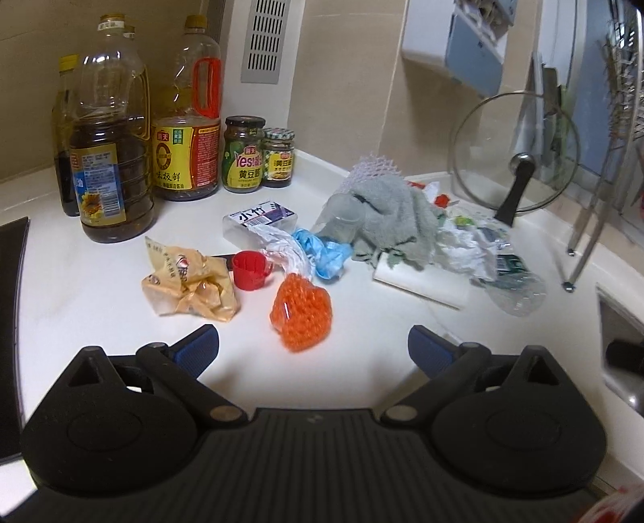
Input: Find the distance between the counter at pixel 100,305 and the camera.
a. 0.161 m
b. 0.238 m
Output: b
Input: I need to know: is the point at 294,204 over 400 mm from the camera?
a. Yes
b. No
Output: a
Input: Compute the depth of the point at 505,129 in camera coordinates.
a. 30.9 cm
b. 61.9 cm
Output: b
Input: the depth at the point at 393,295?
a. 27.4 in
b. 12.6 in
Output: b
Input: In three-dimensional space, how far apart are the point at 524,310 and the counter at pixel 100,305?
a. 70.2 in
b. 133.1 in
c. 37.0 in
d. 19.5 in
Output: d
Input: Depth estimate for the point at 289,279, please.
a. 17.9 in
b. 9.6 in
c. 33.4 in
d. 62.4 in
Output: b
